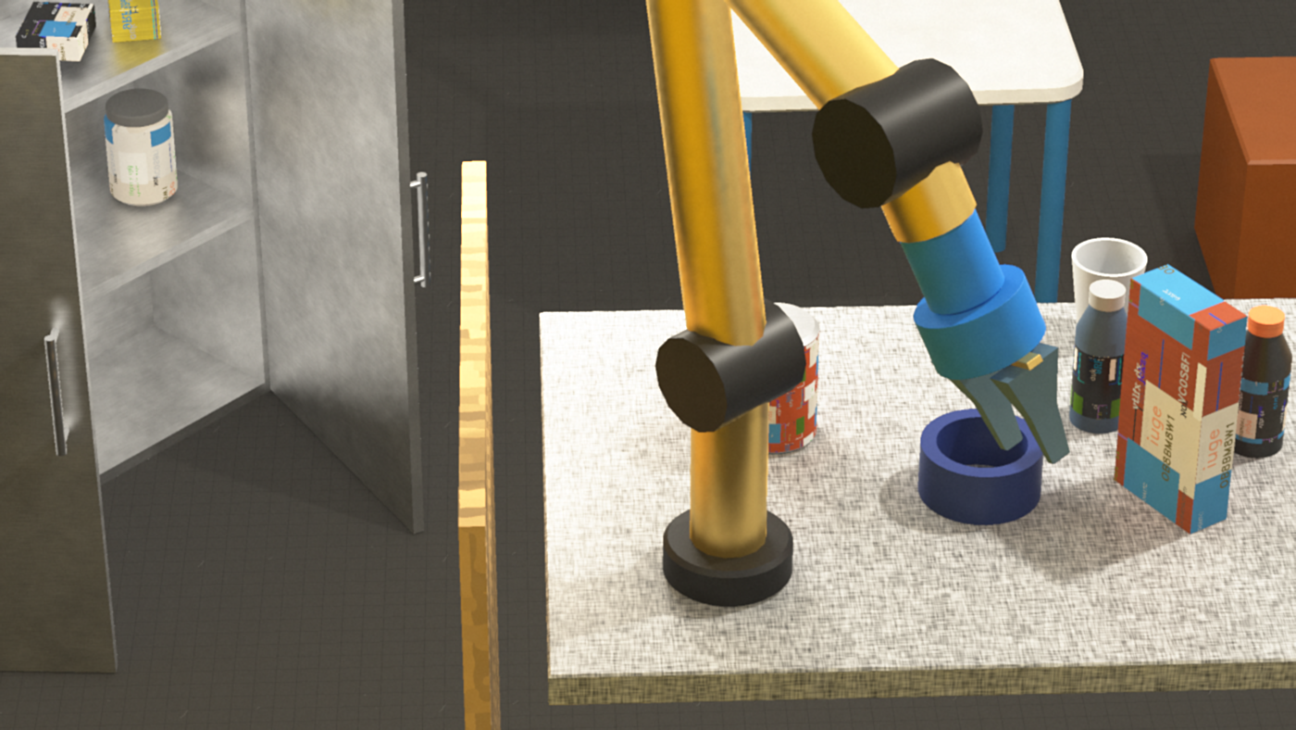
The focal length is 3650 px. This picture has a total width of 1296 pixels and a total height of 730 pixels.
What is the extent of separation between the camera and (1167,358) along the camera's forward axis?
294.0 cm

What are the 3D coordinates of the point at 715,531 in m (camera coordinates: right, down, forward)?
(0.053, 0.131, 2.890)

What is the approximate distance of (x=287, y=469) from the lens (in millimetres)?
4434

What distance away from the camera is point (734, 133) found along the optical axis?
2.736 m

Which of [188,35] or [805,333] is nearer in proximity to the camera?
[805,333]

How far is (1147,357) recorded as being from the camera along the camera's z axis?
2.962m

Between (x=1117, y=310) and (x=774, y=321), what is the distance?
380mm

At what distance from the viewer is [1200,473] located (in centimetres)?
295.8

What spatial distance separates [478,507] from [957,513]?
1.482 feet

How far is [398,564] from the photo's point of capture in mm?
4267

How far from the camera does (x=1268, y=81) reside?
4719mm

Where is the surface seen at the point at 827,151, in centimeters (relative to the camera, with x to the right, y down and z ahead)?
(12.3, -14.7, 250.9)

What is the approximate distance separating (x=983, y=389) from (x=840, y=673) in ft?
1.072

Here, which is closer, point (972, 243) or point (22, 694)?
point (972, 243)

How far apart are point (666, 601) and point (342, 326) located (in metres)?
1.477

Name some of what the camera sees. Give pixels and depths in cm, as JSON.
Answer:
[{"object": "box", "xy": [1179, 397], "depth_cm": 294.3}, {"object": "bottle", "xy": [1099, 359], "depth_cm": 307.5}]

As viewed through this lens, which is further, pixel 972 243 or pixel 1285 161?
pixel 1285 161

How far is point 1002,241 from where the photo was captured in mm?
4863
